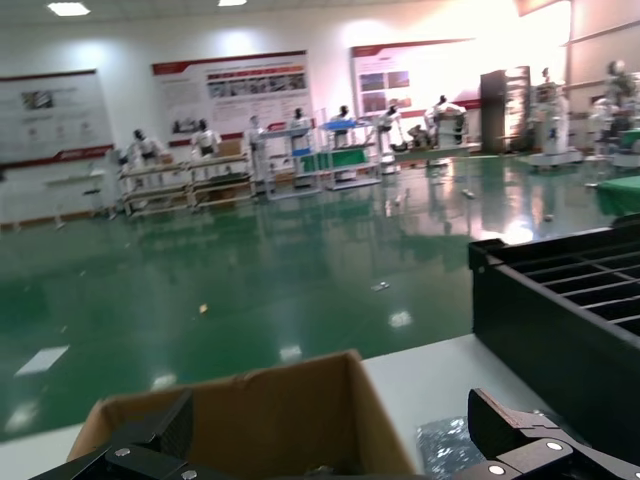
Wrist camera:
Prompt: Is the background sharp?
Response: No, it's blurry.

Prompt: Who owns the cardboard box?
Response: Can't tell from the photo.

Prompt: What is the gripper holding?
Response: Nothing that can be seen.

Prompt: Kindly provide the distance between the bag seen at (445, 445) and the box wall seen at (250, 420). (Unit: cm)
Response: 24 cm.

